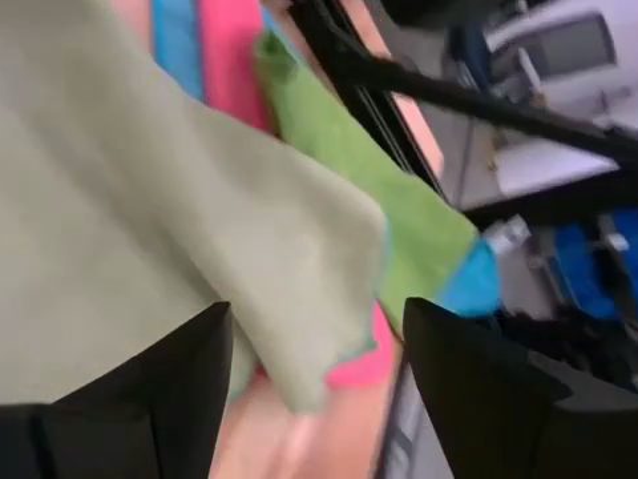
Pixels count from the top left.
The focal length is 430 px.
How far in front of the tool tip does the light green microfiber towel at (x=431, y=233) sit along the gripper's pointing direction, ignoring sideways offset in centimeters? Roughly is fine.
Roughly 22 cm ahead of the tips.
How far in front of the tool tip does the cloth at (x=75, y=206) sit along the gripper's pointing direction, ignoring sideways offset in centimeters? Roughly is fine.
Roughly 8 cm ahead of the tips.
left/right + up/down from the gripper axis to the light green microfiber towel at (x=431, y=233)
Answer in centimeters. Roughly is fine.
The sideways and vertical offset from the gripper's axis to the light green microfiber towel at (x=431, y=233) is 11 cm to the right and 5 cm down.
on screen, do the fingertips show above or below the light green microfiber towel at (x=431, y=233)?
In the picture, the fingertips are below the light green microfiber towel at (x=431, y=233).
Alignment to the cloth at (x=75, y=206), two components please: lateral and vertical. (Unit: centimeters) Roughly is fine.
Move 9 cm to the left and 1 cm up to align with the cloth at (x=75, y=206).
